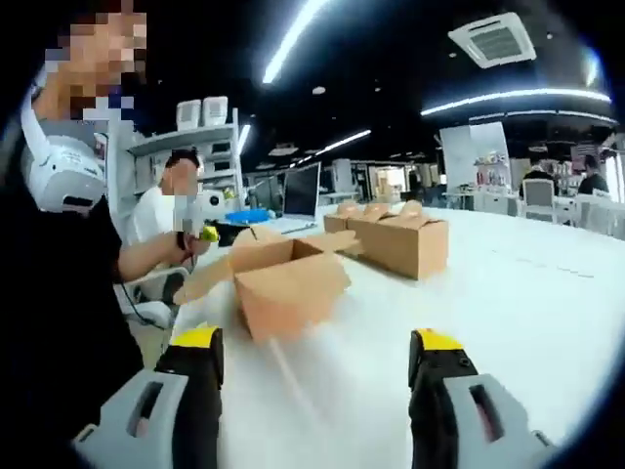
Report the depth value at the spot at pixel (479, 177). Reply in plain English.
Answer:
The depth of the spot at pixel (479, 177) is 8.8 feet.
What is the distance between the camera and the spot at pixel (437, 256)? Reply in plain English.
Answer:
The camera sees the spot at pixel (437, 256) at a depth of 1.0 feet.
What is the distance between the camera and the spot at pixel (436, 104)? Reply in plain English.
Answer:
The camera sees the spot at pixel (436, 104) at a depth of 9.5 feet.
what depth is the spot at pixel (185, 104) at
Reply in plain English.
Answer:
The picture puts the spot at pixel (185, 104) at a depth of 5.6 feet.
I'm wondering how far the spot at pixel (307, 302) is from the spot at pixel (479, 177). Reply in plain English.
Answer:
The spot at pixel (479, 177) and the spot at pixel (307, 302) sit about 13.1 feet from each other.
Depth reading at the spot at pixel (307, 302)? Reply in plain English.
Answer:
The distance between the camera and the spot at pixel (307, 302) comes out to 0.6 feet.
